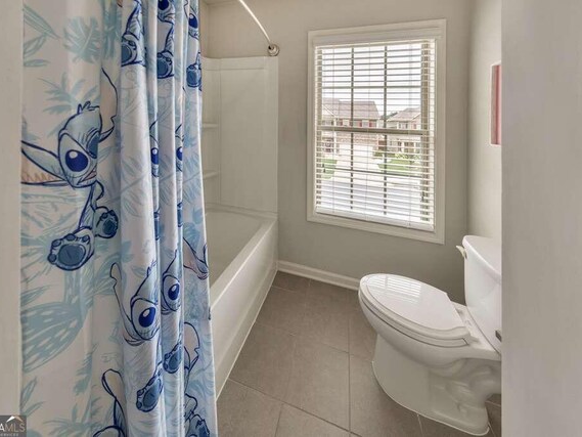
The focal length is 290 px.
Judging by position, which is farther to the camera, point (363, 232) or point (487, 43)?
point (363, 232)

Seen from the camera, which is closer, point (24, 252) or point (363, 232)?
point (24, 252)

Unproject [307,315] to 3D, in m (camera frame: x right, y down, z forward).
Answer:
(0.11, 0.68, 2.06)

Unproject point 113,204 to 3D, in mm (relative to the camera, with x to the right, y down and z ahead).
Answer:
(-390, -31, 637)

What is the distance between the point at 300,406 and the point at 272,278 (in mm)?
1221

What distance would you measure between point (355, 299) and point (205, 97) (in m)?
2.15

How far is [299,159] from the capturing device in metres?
2.49

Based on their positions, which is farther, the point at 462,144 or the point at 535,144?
the point at 462,144

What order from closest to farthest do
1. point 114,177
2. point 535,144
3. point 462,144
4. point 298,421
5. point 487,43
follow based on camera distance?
point 535,144 → point 114,177 → point 298,421 → point 487,43 → point 462,144

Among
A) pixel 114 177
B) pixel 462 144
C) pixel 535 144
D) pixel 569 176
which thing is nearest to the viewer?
pixel 569 176

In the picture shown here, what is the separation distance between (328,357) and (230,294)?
68 centimetres

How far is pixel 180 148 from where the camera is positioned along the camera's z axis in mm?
777

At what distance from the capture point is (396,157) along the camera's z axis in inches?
87.2

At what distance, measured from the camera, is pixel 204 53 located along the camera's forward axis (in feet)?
8.48

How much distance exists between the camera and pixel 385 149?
224 cm

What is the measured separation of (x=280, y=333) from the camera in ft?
6.11

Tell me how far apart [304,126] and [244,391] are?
1928mm

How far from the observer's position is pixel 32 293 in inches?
19.5

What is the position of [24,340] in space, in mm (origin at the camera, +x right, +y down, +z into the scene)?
(-449, 205, 489)

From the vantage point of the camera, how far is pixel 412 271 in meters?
2.24

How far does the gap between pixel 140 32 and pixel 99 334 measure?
653 millimetres

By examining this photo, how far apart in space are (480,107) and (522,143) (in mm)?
1467

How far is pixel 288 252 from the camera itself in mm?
2646
